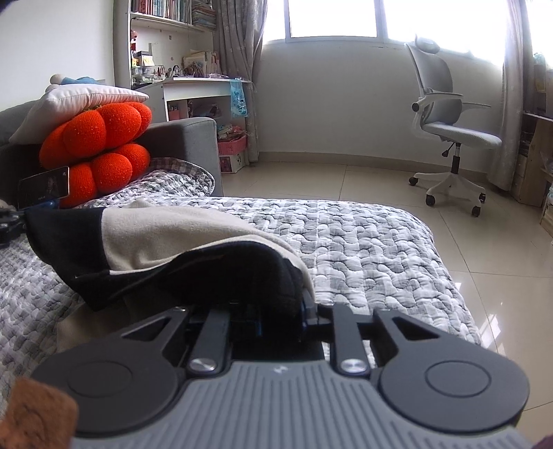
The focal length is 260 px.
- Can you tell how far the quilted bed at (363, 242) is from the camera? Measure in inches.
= 11.6
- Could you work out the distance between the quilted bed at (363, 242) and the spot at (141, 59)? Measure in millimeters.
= 1618
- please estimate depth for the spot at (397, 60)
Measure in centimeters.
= 156.7
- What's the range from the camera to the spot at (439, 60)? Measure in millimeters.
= 1269
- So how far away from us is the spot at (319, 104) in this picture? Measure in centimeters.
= 194.3
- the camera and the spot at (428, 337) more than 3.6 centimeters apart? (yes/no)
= Yes
